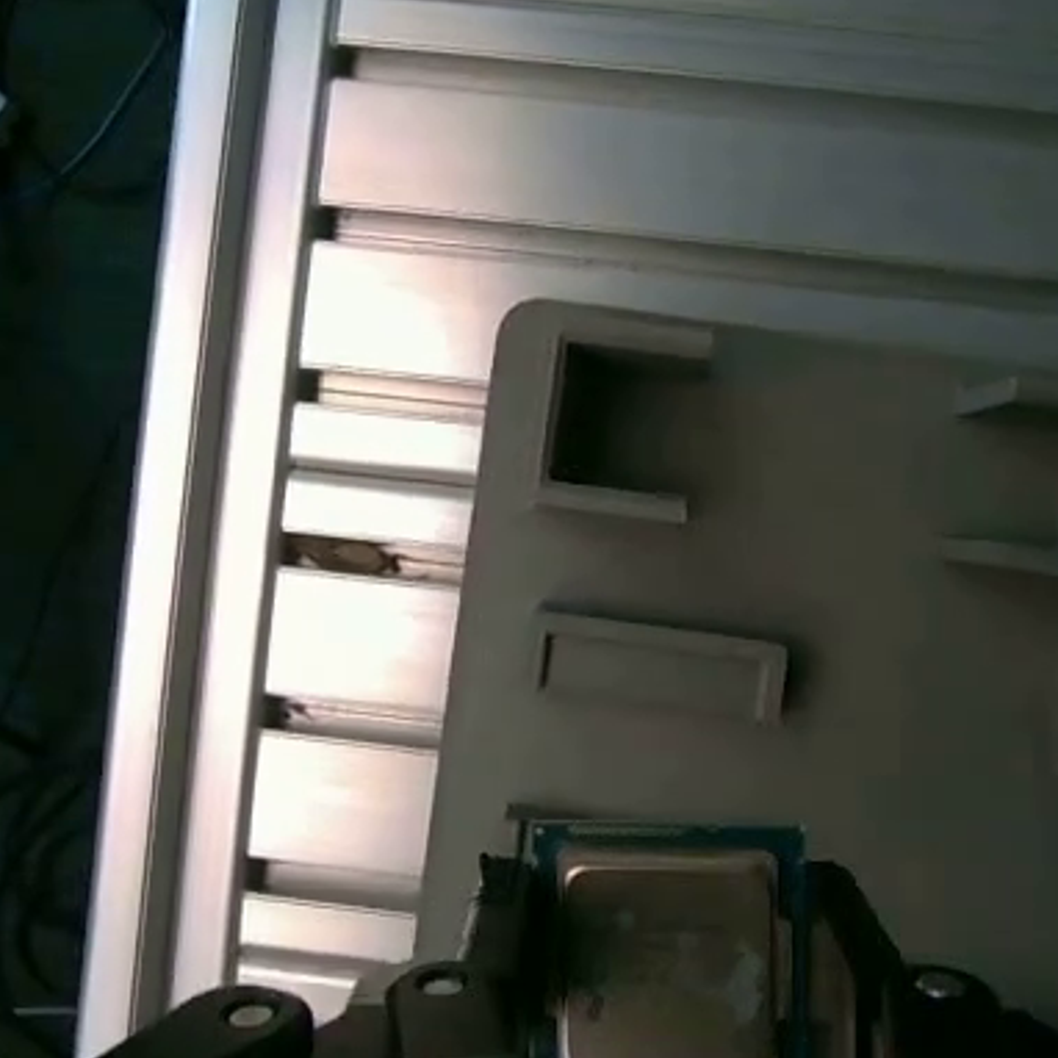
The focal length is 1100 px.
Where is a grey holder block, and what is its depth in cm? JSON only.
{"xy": [599, 660], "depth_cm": 24.7}
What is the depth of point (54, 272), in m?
1.115
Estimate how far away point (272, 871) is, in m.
0.268
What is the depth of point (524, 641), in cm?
25.5
